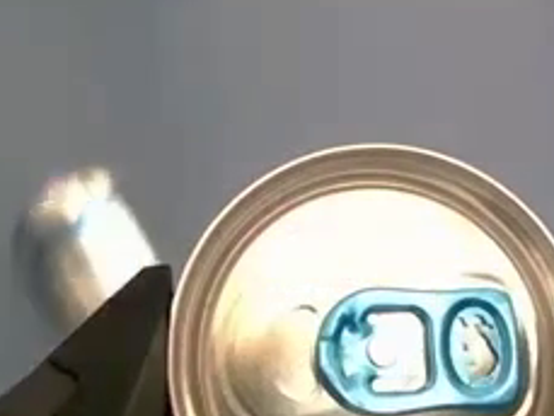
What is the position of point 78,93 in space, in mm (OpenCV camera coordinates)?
(-98, -57, 388)

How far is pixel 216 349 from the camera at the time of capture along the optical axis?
0.094 m

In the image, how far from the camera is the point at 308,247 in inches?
3.96

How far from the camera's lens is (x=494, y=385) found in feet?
0.309

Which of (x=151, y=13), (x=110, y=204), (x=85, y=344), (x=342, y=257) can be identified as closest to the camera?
(x=85, y=344)

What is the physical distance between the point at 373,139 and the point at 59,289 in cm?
17.3

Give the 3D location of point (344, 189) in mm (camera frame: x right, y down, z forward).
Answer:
(9, -2, 103)

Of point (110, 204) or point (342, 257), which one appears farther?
point (110, 204)

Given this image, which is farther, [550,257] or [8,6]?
[8,6]

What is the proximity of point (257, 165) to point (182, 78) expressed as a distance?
0.195ft

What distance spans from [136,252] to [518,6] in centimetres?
25.9

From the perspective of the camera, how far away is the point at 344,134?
1.315 ft

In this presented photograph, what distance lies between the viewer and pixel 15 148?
0.378 metres

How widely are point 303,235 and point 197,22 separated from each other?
1.064 feet

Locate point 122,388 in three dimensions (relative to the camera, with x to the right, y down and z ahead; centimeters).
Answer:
(-1.4, 1.6, 7.2)

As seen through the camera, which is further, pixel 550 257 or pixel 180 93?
pixel 180 93

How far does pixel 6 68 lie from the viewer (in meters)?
0.387

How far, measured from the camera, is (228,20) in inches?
16.10

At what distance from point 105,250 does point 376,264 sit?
0.794 ft

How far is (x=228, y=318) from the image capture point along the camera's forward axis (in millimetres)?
97

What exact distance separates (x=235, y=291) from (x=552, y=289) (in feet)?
0.129

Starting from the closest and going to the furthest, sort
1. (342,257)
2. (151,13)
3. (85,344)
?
(85,344), (342,257), (151,13)

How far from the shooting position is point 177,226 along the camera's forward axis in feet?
1.237
